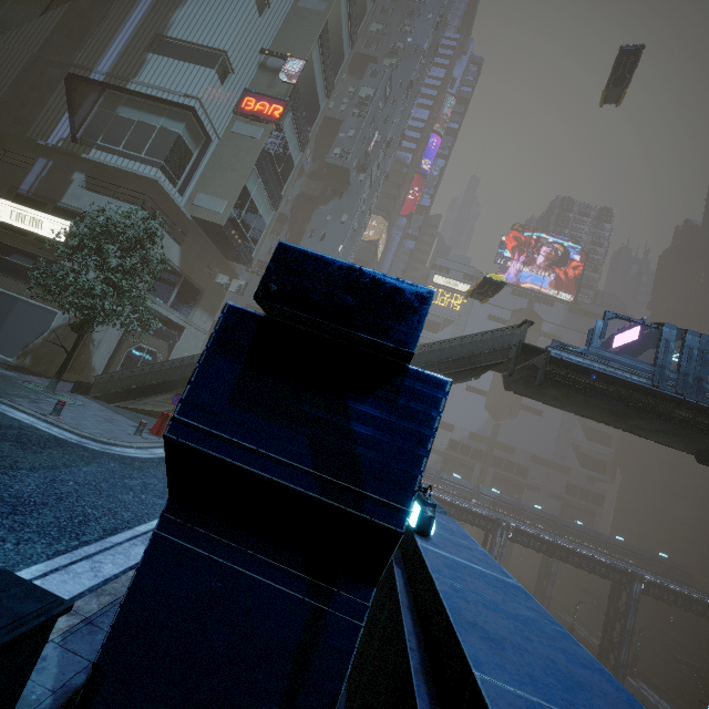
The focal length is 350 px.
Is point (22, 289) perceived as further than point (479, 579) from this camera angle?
Yes

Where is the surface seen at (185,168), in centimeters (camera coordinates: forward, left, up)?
(2300, 1096, 1204)

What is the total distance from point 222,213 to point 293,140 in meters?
10.5

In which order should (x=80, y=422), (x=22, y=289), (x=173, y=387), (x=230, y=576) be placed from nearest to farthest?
(x=230, y=576) < (x=80, y=422) < (x=173, y=387) < (x=22, y=289)

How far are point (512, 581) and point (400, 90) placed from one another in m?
56.0

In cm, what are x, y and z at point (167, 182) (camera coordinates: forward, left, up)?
(2120, 1116, 1030)

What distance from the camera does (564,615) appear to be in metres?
56.0

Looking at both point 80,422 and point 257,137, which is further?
point 257,137

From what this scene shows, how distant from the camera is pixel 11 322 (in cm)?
1869

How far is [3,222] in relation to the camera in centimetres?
1920

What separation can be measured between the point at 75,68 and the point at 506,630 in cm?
3382

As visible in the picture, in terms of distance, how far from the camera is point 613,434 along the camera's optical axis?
254 ft

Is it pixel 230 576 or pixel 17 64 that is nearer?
pixel 230 576

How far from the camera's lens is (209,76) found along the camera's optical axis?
71.1ft

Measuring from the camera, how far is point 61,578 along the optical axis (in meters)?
4.35

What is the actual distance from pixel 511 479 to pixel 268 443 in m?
85.1

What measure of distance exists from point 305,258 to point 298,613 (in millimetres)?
2520

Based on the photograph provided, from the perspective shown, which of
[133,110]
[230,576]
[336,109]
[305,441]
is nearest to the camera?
[305,441]

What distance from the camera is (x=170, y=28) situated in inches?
896

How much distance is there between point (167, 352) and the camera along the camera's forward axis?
26484 mm

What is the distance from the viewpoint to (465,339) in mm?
16625

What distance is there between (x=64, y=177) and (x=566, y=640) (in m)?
28.6

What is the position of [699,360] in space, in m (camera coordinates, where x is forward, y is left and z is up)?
(15.36, -14.95, -0.26)
